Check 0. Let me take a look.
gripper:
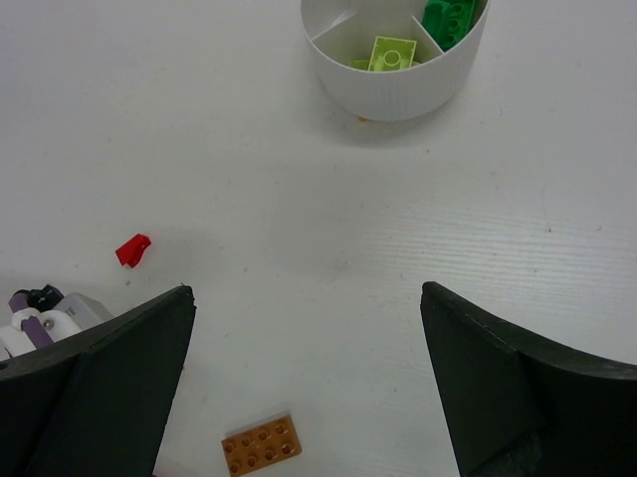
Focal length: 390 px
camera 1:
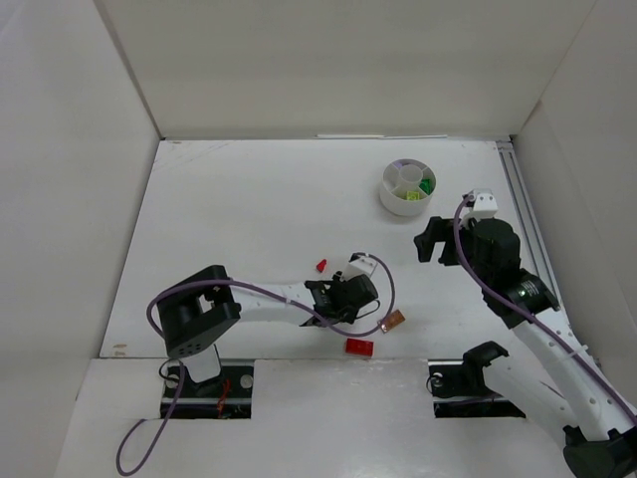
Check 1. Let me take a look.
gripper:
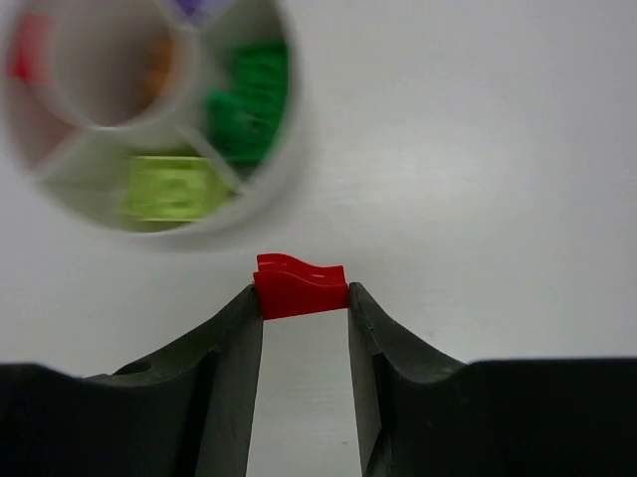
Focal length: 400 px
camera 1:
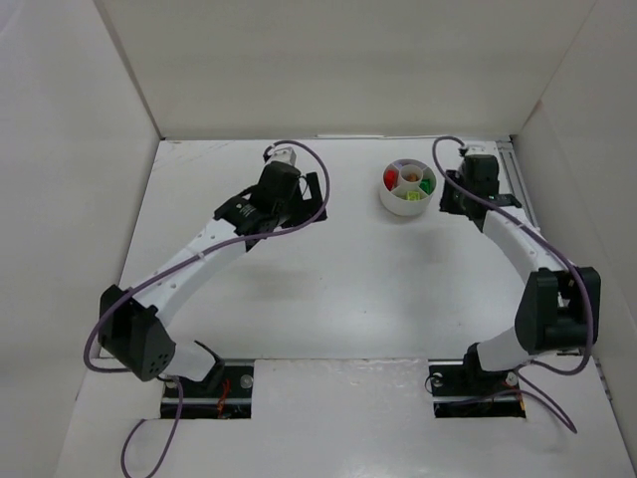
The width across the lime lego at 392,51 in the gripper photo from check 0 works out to 3 cm.
